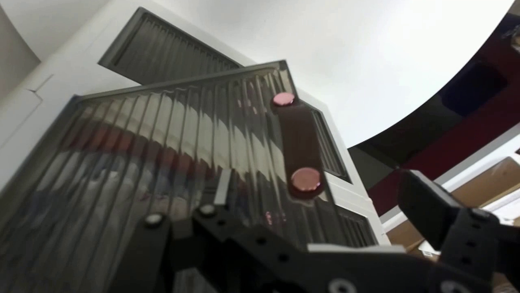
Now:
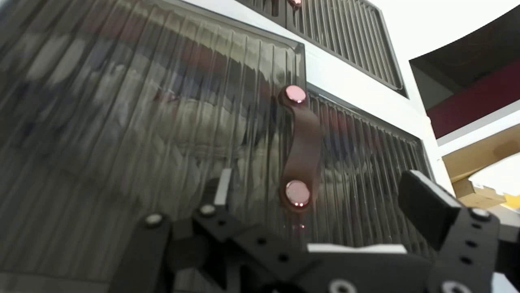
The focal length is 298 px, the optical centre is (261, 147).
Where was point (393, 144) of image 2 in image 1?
[344, 224]
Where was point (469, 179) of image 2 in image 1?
[419, 248]
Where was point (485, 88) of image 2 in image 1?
[414, 166]
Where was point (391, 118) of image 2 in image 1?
[340, 201]
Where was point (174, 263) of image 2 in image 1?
on the gripper
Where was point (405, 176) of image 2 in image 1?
on the gripper
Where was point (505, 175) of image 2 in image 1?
hidden
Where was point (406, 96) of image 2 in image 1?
[350, 182]
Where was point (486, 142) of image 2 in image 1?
hidden
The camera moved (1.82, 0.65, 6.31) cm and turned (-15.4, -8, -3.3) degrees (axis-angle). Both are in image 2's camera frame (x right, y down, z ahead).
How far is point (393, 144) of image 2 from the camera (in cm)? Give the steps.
Same point in image 1: (344, 224)
Lens distortion: small
Without the rotation = (344, 224) rotated by (15.4, 8, 3.3) degrees = (385, 150)
Shift in x = 385 - 393 = -8 px, too small to triangulate
Depth by eye ~ 32.6 cm
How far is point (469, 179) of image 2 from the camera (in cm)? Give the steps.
Same point in image 1: (419, 248)
Lens distortion: small
Without the rotation = (419, 248) rotated by (15.4, 8, 3.3) degrees = (461, 179)
Shift in x = 461 - 469 = -8 px, too small to triangulate
Depth by eye ~ 88.0 cm
